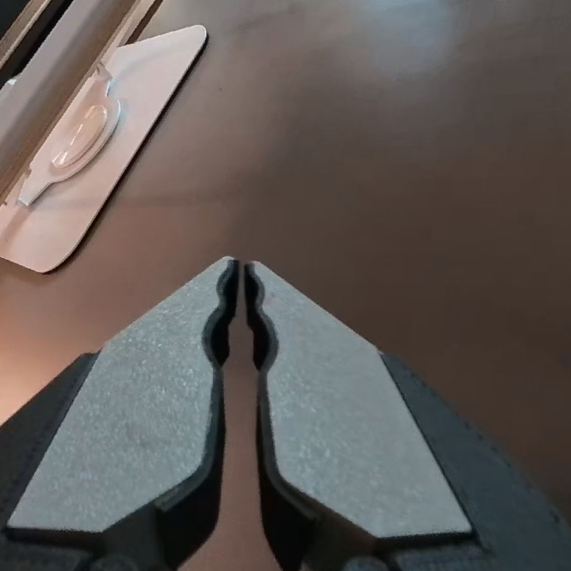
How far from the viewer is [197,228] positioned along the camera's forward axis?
260 millimetres

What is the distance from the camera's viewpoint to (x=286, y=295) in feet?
0.372

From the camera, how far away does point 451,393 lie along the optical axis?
5.95 inches

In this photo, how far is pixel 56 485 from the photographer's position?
0.216 feet

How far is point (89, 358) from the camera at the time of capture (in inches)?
3.57

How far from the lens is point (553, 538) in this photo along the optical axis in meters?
0.066

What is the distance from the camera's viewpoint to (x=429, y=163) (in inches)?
7.95

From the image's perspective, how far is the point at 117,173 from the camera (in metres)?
0.333
